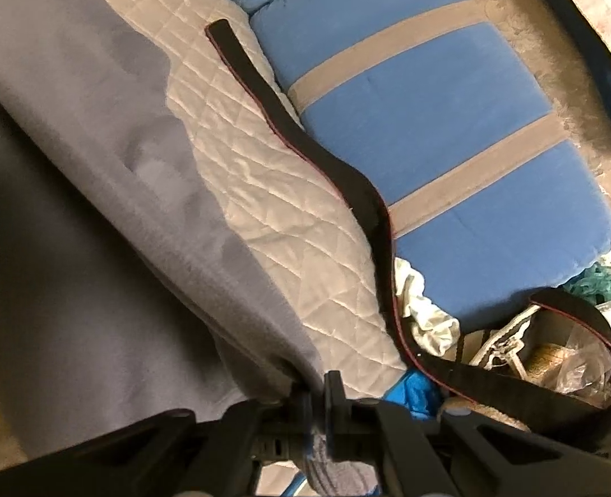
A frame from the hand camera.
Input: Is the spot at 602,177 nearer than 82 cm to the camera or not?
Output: yes
